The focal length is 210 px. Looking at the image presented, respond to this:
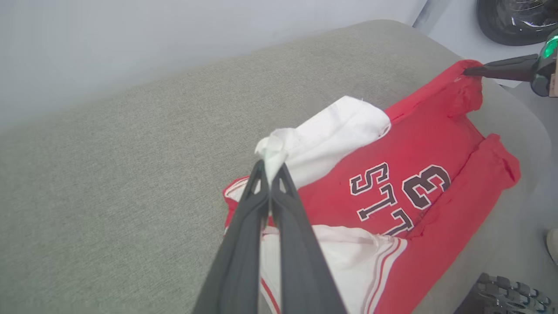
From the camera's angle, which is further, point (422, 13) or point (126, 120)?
point (422, 13)

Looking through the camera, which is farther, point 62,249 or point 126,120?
point 126,120

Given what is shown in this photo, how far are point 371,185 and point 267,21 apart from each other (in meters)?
0.542

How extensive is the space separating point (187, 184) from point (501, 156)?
48.3 centimetres

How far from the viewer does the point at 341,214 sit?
259 millimetres

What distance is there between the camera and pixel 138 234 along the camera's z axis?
22.5cm

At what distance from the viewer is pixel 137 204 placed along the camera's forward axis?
241mm

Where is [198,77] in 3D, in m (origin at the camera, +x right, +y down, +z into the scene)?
(-0.145, -0.132, 0.386)

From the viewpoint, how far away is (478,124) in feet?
1.248

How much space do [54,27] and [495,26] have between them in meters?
1.433

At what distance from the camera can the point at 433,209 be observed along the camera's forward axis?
27.3cm

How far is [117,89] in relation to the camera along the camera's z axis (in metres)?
0.505

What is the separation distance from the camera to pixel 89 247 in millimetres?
214

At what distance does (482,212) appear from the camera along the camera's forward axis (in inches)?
11.11

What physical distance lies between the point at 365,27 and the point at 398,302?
60.6 cm

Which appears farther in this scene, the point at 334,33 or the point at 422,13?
the point at 422,13

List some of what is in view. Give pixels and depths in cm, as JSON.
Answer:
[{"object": "white sleeve", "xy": [331, 135], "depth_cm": 13.0}]

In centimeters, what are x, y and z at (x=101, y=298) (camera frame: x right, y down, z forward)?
(-16.8, 14.2, 19.2)
